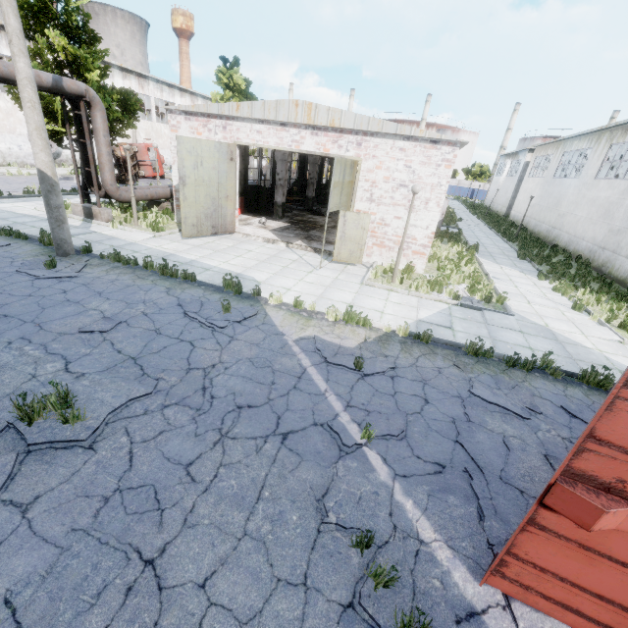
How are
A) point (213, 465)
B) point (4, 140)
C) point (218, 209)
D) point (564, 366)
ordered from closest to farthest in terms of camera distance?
point (213, 465), point (564, 366), point (218, 209), point (4, 140)

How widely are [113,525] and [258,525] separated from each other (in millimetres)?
1560

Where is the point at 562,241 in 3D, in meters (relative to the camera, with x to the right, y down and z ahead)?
(18.27, -5.30, 23.06)

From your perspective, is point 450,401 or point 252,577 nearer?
point 252,577

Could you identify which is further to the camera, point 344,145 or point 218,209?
point 218,209

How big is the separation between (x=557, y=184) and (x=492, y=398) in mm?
29453

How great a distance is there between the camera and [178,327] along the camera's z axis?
23.6 feet

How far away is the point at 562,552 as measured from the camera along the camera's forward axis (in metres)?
2.82

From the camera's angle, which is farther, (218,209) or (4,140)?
(4,140)

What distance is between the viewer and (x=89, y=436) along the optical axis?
13.9ft

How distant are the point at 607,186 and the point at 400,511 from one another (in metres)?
24.9

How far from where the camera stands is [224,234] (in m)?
15.4

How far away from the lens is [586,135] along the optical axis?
2367 centimetres

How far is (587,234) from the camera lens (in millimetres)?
20109

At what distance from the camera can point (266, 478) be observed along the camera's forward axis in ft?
13.5

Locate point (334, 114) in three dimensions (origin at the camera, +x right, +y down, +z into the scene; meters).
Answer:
(0.76, -7.59, 11.94)

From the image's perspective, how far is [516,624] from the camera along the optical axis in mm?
3062

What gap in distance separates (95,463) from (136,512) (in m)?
0.97

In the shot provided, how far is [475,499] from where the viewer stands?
413 centimetres

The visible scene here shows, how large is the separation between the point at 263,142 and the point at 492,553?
14664 mm

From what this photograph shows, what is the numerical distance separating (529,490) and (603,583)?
5.62 ft

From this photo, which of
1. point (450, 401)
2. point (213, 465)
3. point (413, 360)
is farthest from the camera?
point (413, 360)

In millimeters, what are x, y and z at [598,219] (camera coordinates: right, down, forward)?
(17486, -5829, 19328)
